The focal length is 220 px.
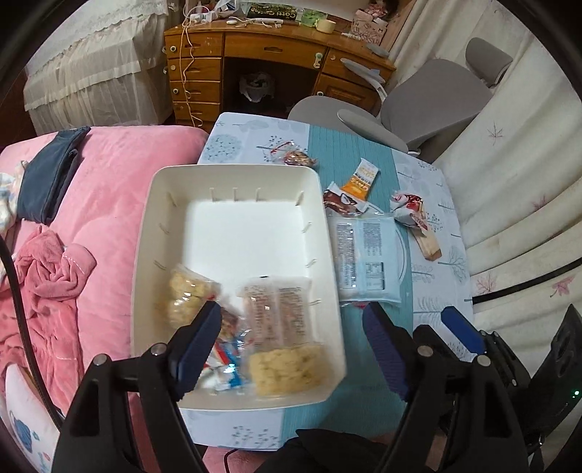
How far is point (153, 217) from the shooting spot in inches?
10.70

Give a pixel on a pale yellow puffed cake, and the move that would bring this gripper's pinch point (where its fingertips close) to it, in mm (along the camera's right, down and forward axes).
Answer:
(287, 371), offset (-2, 114, 107)

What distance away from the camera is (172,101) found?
1107 millimetres

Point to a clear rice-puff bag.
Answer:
[186, 294]

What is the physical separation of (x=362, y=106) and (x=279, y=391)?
1283mm

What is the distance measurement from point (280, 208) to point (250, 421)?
350 millimetres

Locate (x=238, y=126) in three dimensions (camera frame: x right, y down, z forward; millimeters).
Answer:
(-115, -271, 443)

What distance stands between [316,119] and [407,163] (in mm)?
463

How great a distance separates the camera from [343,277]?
32.4cm

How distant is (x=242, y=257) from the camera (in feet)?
1.110

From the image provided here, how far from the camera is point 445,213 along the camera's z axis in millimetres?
483

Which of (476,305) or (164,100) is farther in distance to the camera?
(164,100)

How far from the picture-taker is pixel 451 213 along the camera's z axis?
1.610 feet

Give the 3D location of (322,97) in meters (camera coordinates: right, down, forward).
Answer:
(0.157, -0.708, 0.881)

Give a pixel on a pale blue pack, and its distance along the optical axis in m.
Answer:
[367,258], 0.332 m

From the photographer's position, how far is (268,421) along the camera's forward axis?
25.5 cm

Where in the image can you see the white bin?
(232,174)

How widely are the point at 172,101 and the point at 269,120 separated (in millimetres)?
1027

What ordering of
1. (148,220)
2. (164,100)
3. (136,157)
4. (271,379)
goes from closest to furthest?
(271,379) < (148,220) < (136,157) < (164,100)

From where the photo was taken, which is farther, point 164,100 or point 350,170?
point 164,100

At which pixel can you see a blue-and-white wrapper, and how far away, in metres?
[226, 363], 0.249 metres

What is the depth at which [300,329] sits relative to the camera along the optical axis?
27.4cm

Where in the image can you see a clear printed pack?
[279,309]
